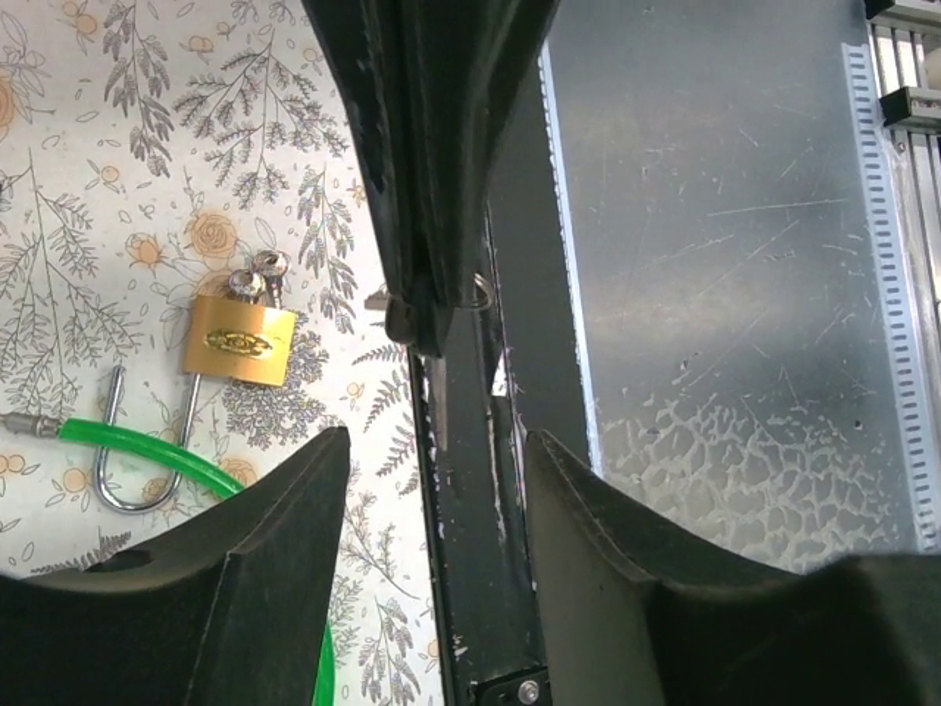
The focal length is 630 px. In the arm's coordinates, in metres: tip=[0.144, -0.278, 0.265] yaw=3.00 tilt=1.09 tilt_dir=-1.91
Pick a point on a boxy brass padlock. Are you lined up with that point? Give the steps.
Boxy brass padlock: pixel (241, 334)
Spot straight below the gripper: (293, 460)
Offset right in the image ≈ -0.035 m
Offset up in the image ≈ 0.071 m
Image right, in the arm's axes = (cos(yaw), sin(yaw)) = (cos(3.00), sin(3.00)) = (-0.990, 0.141)
Image up, in the arm's axes = (-sin(yaw), cos(yaw)) = (-0.141, -0.990)
Move = offset right · image right + offset up · image up = -0.035 · (-0.990, 0.141) + 0.071 · (-0.141, -0.990) = (0.025, -0.075) m
New position = tip + move = (0.144, -0.278) + (0.025, -0.075) = (0.169, -0.353) m
Distance to move = √(0.025² + (-0.075)²) = 0.079 m
Lined up (within 0.02 m)? 0.079 ≥ 0.02, so no
